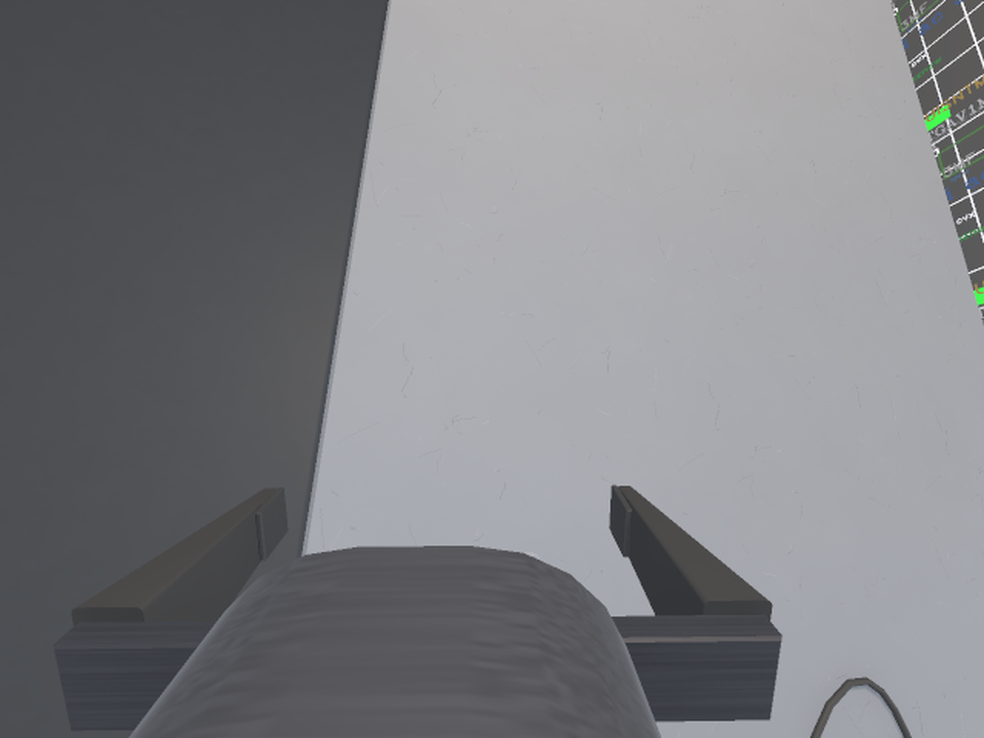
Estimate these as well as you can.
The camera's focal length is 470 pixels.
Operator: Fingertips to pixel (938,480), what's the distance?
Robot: 378 millimetres
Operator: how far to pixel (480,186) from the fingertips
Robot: 225 millimetres
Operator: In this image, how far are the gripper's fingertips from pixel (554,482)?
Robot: 130 millimetres
